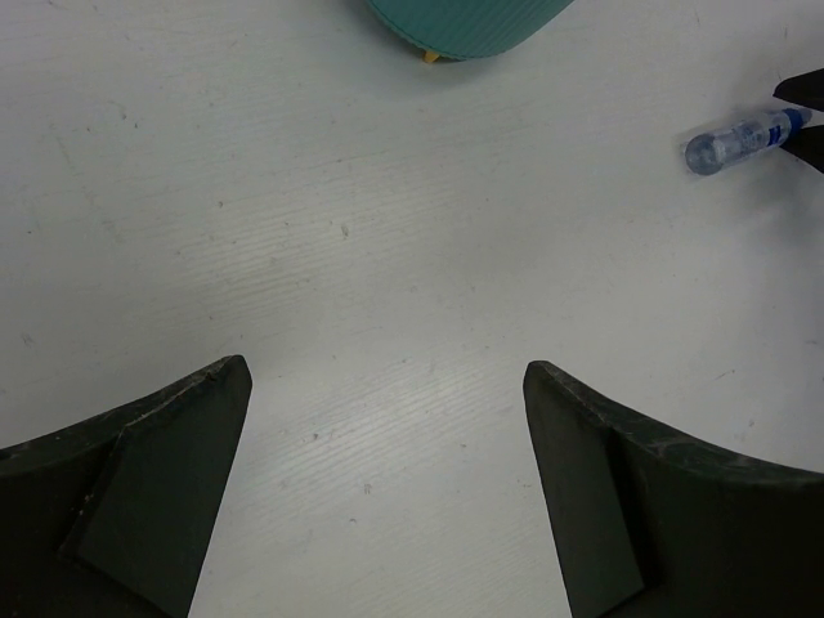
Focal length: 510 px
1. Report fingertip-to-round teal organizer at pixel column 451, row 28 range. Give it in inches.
8.2 inches
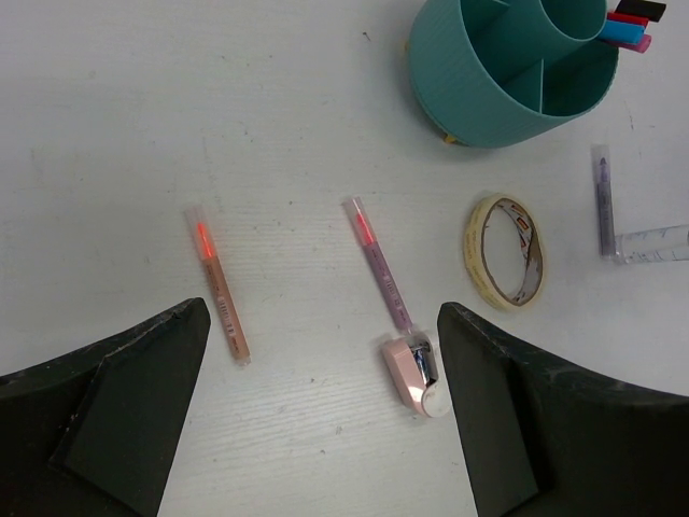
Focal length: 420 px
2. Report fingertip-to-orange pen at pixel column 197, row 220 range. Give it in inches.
7.4 inches
